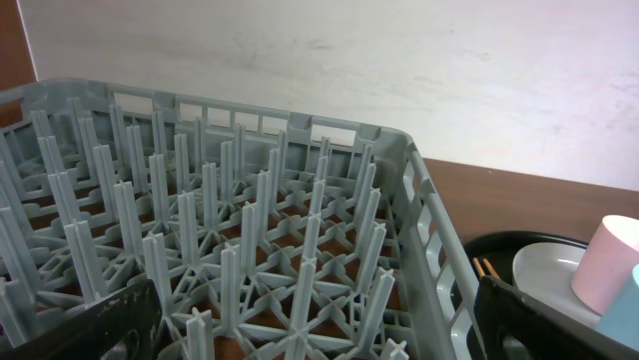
**Which side should the small pale blue cylindrical cup seen at (617, 325) be moved toward, right or left in this photo, to come in line with the gripper? Answer in JSON.**
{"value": "left"}

**Does a forward translation of 100 mm carry the gripper's fingertips past the point level with the plate seen at (546, 260)? Answer in JSON.**
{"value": false}

**So, are my fingers currently right of the plate seen at (546, 260)? Answer in JSON.**
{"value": false}

**which way vertically in the image should the gripper go to move toward the small pale blue cylindrical cup seen at (617, 325), down or up? Answer in JSON.**
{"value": "down"}

**Using the small pale blue cylindrical cup seen at (617, 325) as the origin, is the plate seen at (546, 260) up or down along the image's vertical axis? Answer in JSON.**
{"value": "up"}

